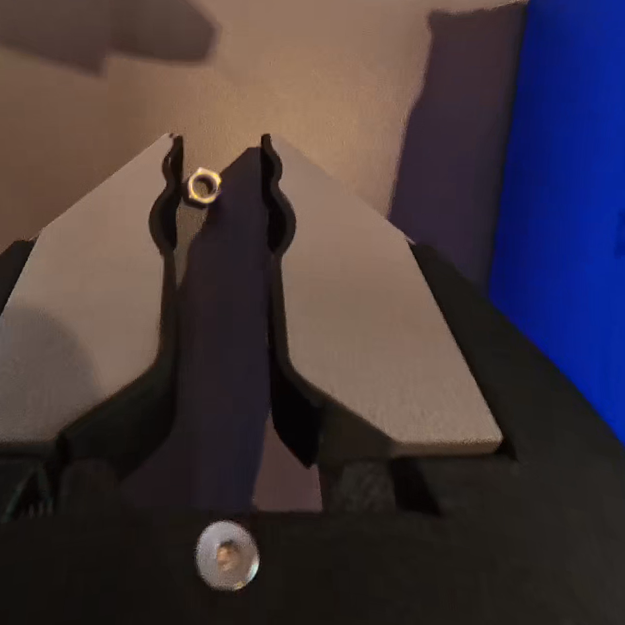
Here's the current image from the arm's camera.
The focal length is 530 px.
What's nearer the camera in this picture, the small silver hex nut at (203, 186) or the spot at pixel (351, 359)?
The spot at pixel (351, 359).
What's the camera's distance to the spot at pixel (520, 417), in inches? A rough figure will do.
Approx. 3 in.
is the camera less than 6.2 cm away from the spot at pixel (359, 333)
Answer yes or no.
No.
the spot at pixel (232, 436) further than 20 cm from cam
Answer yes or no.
No.
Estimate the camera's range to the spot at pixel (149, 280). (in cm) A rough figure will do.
Approx. 8 cm.
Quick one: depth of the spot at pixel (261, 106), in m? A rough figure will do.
Approx. 0.15 m.
